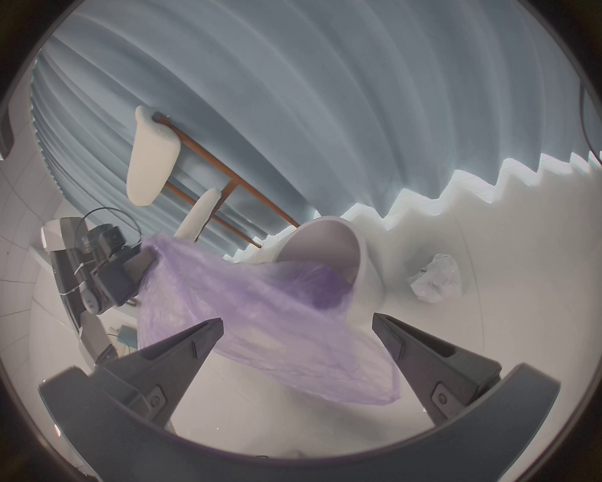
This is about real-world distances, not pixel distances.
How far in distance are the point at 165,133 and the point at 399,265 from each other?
72.1cm

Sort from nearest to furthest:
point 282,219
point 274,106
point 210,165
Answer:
point 274,106 < point 210,165 < point 282,219

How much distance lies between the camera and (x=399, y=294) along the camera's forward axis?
370 millimetres

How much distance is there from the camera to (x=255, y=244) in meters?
0.89

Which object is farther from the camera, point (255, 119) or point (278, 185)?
point (278, 185)

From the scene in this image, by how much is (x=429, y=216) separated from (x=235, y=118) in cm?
60.5

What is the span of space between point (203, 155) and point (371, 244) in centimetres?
60.5

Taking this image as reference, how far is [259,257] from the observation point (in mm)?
859

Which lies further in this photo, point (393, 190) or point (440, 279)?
point (393, 190)

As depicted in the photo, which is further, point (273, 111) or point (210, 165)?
point (210, 165)

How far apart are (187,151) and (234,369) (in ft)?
2.88

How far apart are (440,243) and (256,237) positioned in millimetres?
820

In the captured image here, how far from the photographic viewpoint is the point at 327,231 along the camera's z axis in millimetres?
391

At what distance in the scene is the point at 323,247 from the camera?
0.43 meters

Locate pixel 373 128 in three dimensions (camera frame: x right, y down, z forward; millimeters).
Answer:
(174, -268, 319)

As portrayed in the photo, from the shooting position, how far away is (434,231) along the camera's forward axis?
1.251 feet

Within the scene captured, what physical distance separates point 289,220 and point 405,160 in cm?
46.3

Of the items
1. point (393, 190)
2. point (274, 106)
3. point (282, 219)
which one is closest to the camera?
point (274, 106)

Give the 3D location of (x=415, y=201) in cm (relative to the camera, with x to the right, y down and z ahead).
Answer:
(38.5, -13.2, 46.1)

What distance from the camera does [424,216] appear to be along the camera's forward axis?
42.1 cm

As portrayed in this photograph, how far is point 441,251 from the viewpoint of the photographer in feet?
1.13

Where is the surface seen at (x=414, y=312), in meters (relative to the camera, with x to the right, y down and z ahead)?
(0.274, 0.171, 0.319)

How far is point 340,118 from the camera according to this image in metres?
0.28
